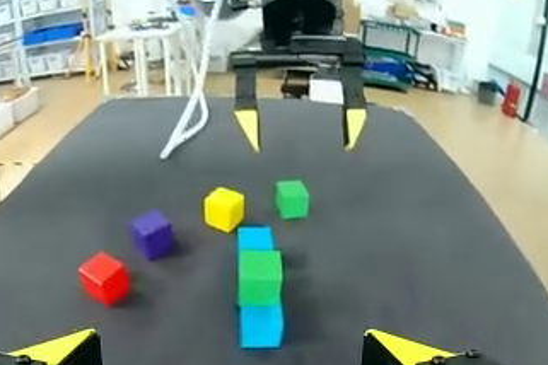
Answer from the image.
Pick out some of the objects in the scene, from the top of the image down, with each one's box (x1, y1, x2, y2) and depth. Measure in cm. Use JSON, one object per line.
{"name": "white table", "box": [94, 22, 184, 96], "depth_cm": 204.4}
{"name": "red fire extinguisher", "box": [502, 82, 522, 118], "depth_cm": 346.6}
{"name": "green cube", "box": [277, 181, 309, 220], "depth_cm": 38.9}
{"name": "yellow cube", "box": [205, 188, 244, 232], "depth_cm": 36.8}
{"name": "purple cube", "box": [130, 210, 176, 261], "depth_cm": 32.9}
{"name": "blue cube", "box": [237, 227, 275, 251], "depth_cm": 32.5}
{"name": "green cube", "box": [239, 251, 283, 307], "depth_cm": 24.8}
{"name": "red cube", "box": [79, 252, 130, 305], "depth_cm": 27.7}
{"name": "blue cube", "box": [239, 304, 283, 350], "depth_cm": 25.1}

